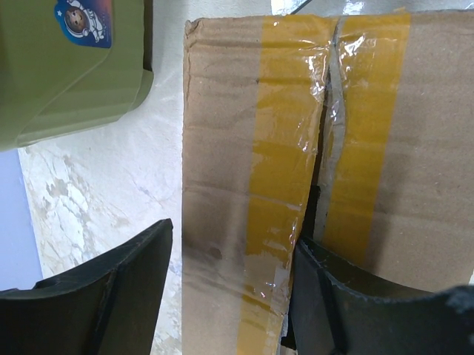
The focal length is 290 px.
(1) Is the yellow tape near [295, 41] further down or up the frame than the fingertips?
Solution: Up
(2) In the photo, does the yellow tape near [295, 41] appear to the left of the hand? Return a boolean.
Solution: False
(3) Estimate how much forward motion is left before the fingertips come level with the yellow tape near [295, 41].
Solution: About 1 in
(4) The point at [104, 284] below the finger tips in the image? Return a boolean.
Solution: True
